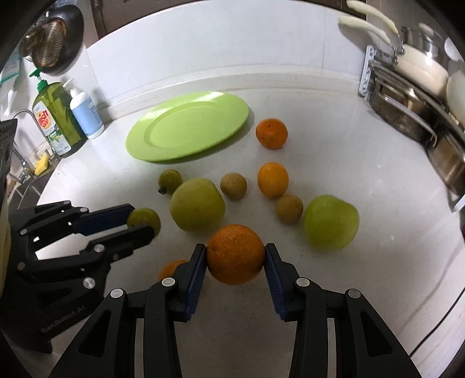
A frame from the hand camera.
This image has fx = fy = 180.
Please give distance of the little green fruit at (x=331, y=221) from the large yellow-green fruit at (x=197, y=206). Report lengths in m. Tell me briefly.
Approximately 0.105 metres.

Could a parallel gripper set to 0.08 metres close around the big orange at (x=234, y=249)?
yes

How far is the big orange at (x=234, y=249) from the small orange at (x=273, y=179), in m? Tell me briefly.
That's roughly 0.091 metres.

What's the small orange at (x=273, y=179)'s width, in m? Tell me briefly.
Approximately 0.031 metres.

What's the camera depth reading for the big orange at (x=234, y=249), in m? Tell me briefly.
Roughly 0.102 metres from the viewpoint.

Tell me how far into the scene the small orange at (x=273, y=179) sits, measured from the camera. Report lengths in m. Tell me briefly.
Maybe 0.169 metres.

